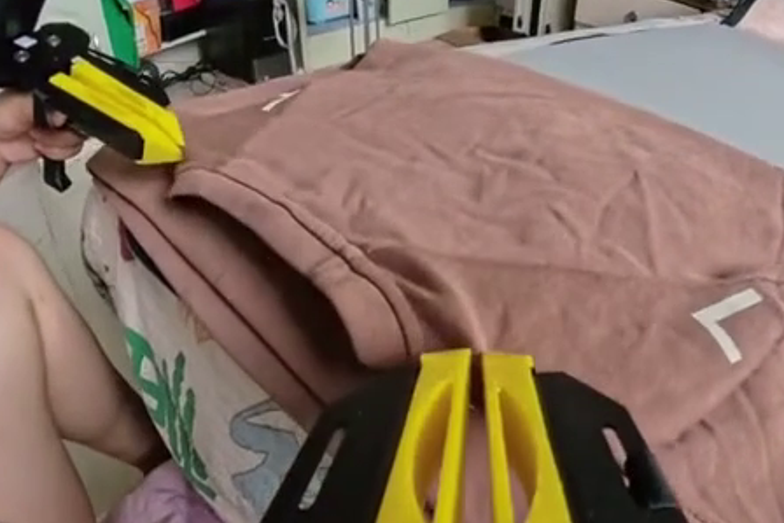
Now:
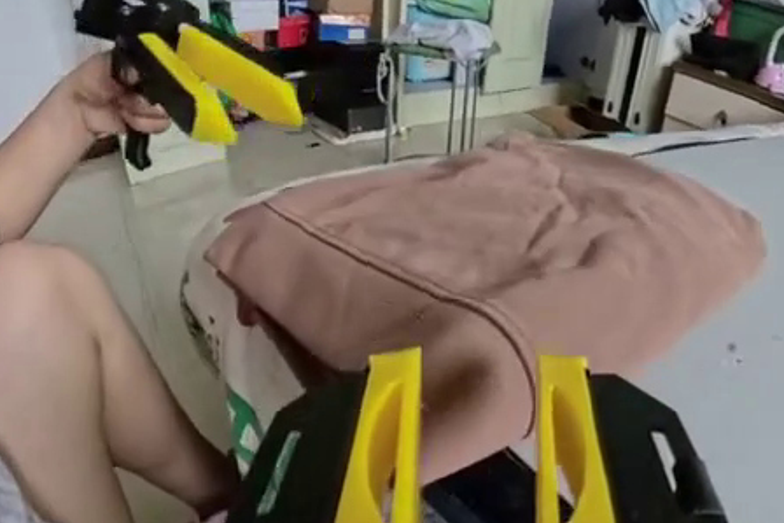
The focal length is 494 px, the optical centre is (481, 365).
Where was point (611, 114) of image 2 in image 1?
[521, 29]
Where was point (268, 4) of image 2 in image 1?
out of view
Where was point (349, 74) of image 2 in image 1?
[248, 25]
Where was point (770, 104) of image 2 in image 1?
out of view
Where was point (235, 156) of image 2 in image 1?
hidden
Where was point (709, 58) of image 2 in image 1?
out of view
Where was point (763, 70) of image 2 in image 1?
out of view
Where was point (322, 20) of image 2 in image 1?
out of view
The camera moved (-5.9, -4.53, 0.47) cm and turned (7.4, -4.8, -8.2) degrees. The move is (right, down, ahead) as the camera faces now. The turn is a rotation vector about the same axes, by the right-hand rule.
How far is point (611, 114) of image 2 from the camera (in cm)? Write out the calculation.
Match in image 1: (521, 29)
Lens distortion: too large to triangulate
Depth ≈ 217.8 cm
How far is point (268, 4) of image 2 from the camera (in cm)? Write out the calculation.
Match in image 1: out of view, so can't triangulate
Depth ≈ 179.5 cm
